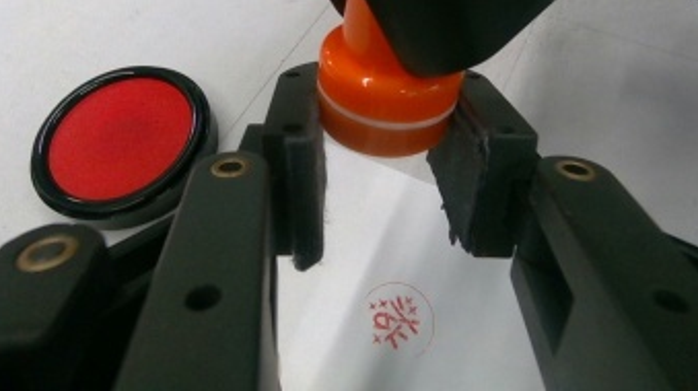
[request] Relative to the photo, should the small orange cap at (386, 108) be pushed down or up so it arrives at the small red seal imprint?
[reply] down
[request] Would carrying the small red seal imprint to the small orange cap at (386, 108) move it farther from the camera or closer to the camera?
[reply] closer
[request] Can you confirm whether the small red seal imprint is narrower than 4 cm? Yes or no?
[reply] yes
